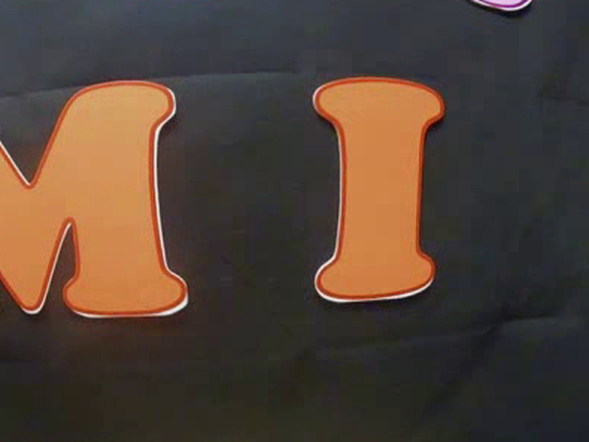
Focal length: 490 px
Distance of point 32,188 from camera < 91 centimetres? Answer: Yep
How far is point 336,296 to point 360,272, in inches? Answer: 1.7 inches
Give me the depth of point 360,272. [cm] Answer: 56.9 centimetres
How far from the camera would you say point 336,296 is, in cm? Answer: 57.0 centimetres
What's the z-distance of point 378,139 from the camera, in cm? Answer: 54.0 centimetres
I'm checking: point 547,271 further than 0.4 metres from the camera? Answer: Yep
